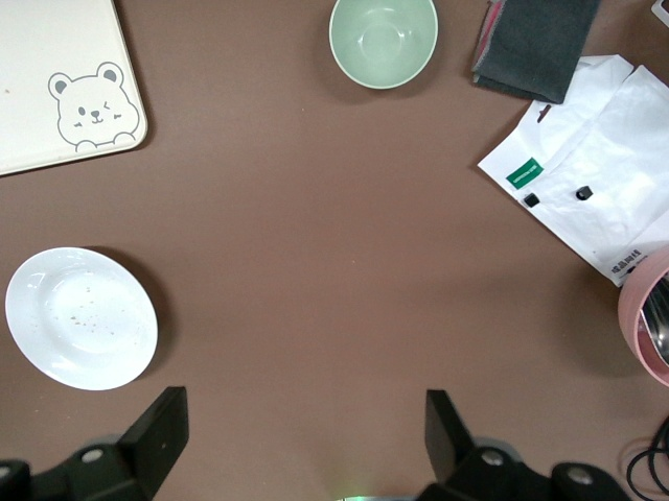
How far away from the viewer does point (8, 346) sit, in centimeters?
63.5 centimeters
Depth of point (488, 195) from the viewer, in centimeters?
53.7 centimeters
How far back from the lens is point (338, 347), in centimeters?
60.3 centimeters
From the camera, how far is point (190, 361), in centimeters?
62.3 centimeters
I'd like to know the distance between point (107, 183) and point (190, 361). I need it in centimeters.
28.9 centimeters
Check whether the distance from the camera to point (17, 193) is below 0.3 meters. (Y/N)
N
